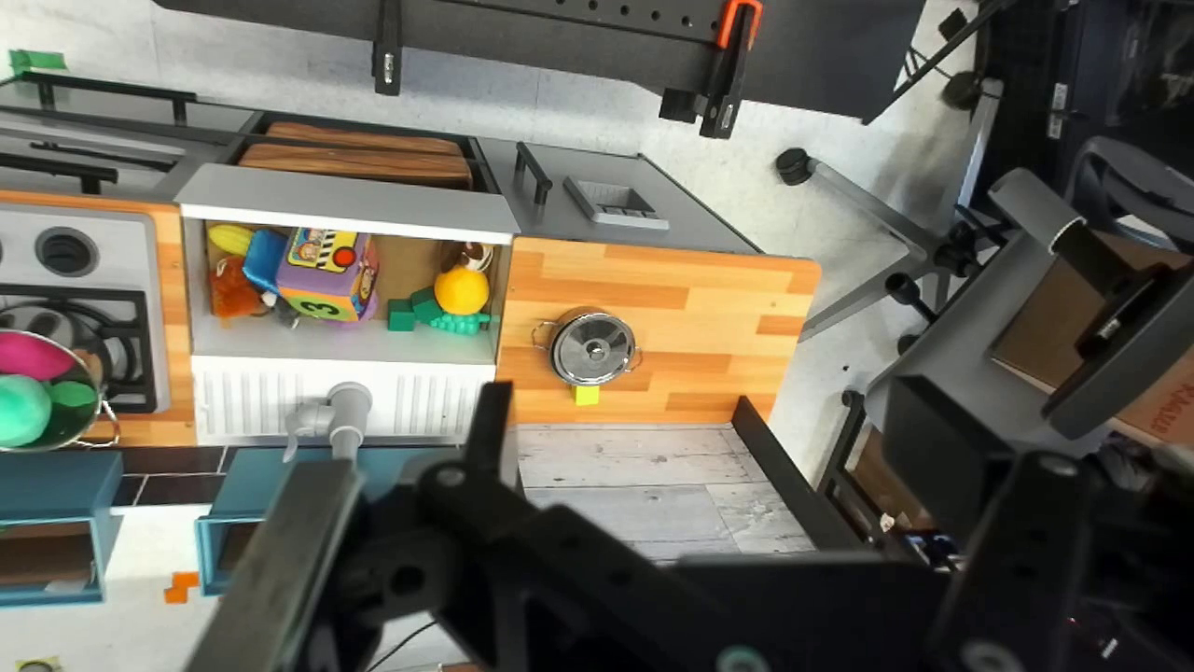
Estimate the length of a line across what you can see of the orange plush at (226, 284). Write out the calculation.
Physical span ≈ 6.4 cm
Edge pixels: (216, 261), (241, 316)
Span in the image = √((241 - 216)² + (316 - 261)²) = 60 px
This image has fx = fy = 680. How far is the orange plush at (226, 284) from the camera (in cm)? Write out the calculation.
Distance from the camera = focal length × physical span / span in the image = 680 × 6.4 / 60 = 72.5 cm
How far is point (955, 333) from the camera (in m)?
1.091
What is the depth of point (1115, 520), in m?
0.112
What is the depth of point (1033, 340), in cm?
102.7
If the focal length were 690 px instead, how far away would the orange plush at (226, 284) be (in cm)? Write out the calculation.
Distance from the camera = focal length × physical span / span in the image = 690 × 6.4 / 60 = 73.6 cm
